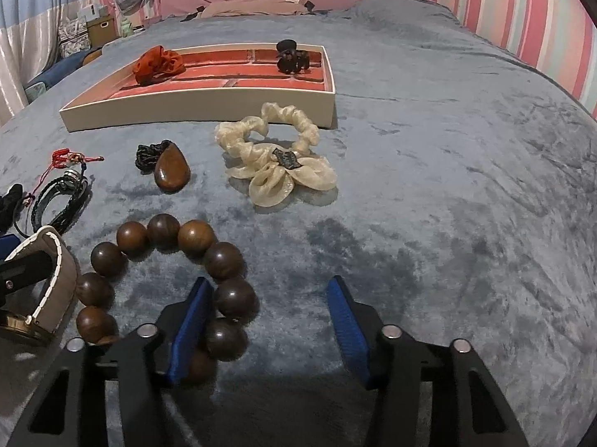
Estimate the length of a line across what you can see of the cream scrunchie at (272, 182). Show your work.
Actual size ≈ 6.4 cm
Opposite edges: (227, 173), (319, 137)
Size in the image = √((319 − 227)² + (173 − 137)²) = 99 px
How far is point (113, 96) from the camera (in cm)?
31.4
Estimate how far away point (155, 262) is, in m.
0.13
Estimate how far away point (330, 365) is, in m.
0.10
